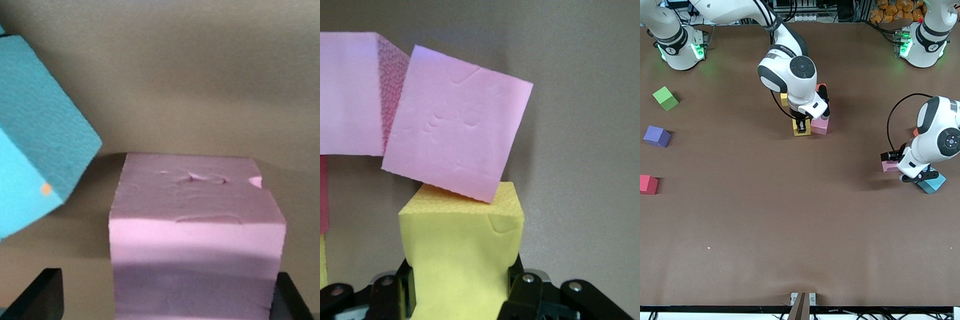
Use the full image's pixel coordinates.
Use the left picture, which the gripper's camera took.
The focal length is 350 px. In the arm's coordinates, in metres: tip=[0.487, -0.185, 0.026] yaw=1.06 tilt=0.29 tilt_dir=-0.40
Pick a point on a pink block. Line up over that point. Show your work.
Pink block: at (195, 249)
Spot straight below the gripper: (166, 289)
Error right in the image ≈ 0.012 m
Error up in the image ≈ 0.041 m
Image right, in the arm's axes = (cos(yaw), sin(yaw)) = (cos(1.06), sin(1.06)) = (0.489, 0.872)
Image up, in the arm's axes = (-sin(yaw), cos(yaw)) = (-0.872, 0.489)
Move = error right × image right + error up × image up = 0.012 × (0.489, 0.872) + 0.041 × (-0.872, 0.489) = (-0.030, 0.031) m
Target = tip + move = (0.487, -0.185) + (-0.030, 0.031) = (0.457, -0.154) m
Length of the move = √((-0.030)² + 0.031²) = 0.043 m
Lined up to begin with (within 0.02 m)? 0.043 ≥ 0.02, so no
